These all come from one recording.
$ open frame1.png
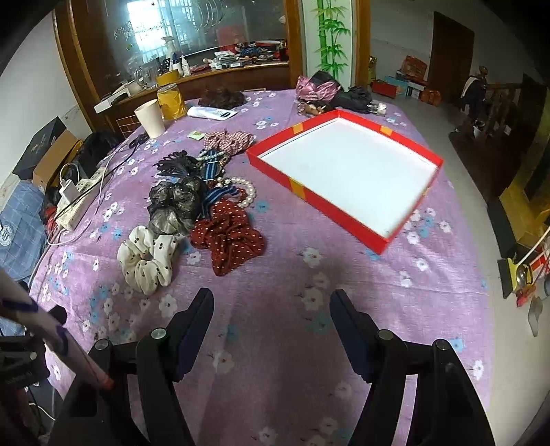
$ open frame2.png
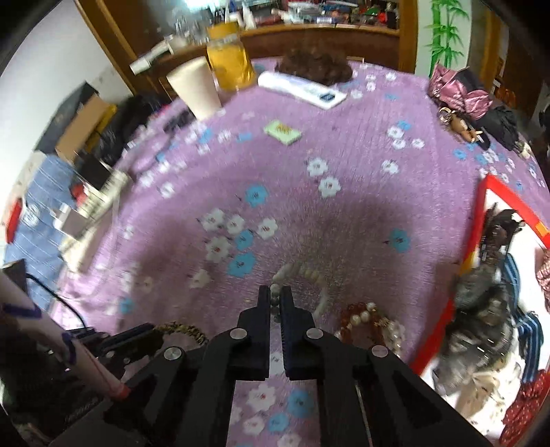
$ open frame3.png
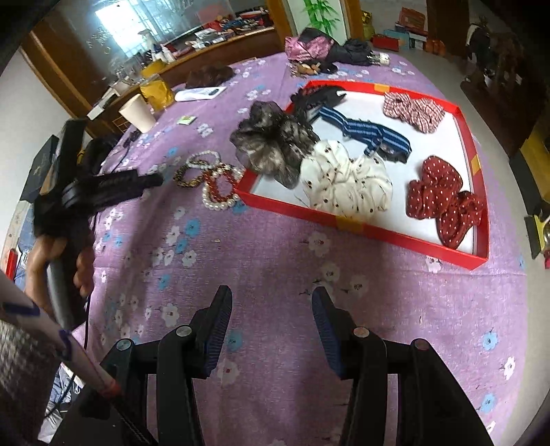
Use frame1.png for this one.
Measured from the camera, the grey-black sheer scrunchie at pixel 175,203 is 26 cm away.
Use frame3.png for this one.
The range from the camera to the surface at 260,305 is 19 cm.
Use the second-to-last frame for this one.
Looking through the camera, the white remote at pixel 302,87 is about 28 cm away.
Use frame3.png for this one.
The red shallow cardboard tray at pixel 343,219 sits 17 cm from the camera.
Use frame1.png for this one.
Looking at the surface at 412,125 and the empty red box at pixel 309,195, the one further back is the surface at 412,125.
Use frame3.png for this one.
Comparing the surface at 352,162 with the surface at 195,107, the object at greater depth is the surface at 195,107.
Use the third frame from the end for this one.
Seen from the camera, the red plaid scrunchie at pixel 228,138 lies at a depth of 35 cm.
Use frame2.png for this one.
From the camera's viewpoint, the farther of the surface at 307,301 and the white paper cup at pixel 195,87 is the white paper cup at pixel 195,87.
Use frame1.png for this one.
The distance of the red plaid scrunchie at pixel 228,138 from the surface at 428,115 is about 342 cm.
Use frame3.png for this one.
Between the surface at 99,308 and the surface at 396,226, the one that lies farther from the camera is the surface at 99,308.
